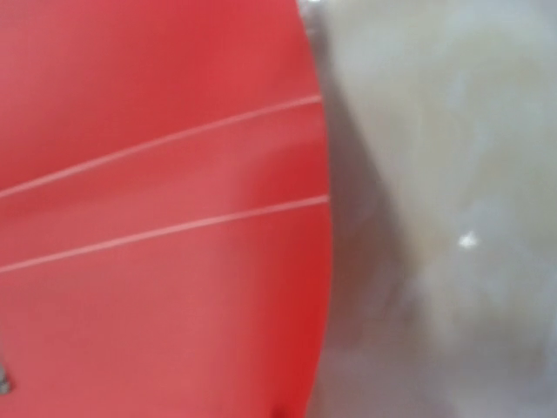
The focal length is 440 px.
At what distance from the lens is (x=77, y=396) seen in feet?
0.374

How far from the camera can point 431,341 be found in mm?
106

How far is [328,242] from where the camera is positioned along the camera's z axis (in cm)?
9.8

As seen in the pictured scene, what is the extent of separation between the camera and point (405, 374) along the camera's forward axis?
11.0 cm

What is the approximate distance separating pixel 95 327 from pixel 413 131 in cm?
9.1

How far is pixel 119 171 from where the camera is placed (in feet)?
0.322

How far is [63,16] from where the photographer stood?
0.289ft

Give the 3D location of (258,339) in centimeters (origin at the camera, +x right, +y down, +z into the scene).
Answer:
(-0.4, 3.1, 10.3)

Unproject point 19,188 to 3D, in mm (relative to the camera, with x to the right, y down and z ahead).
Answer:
(-64, -5, 102)

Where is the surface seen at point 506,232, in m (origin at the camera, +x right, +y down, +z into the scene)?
(0.054, 0.006, 0.097)

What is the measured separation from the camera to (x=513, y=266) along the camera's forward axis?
9.9 centimetres

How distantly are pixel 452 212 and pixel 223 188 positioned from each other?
52mm

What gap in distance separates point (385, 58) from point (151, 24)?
0.049 metres

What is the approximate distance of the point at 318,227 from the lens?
0.318ft

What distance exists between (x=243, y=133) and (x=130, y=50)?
3.0 centimetres

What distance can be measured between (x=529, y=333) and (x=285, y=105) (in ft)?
0.277

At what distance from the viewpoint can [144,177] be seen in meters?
0.098
